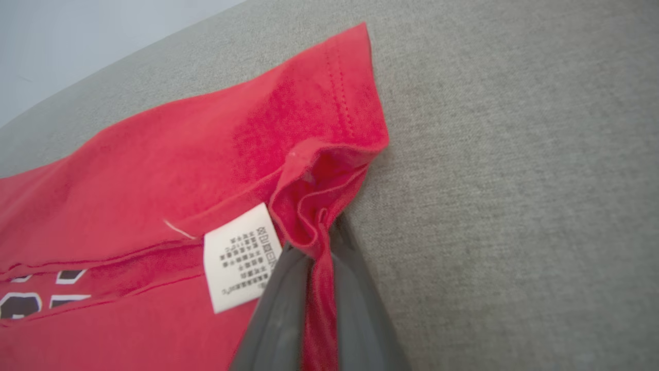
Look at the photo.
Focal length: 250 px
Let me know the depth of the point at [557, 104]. Roughly 9.6 cm.
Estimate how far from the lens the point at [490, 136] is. Depth: 9.8 cm.
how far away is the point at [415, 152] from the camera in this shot Close to 10.4 cm.
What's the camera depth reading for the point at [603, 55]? It's about 10.0 cm away.
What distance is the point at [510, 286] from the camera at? Looks like 7.6 cm.
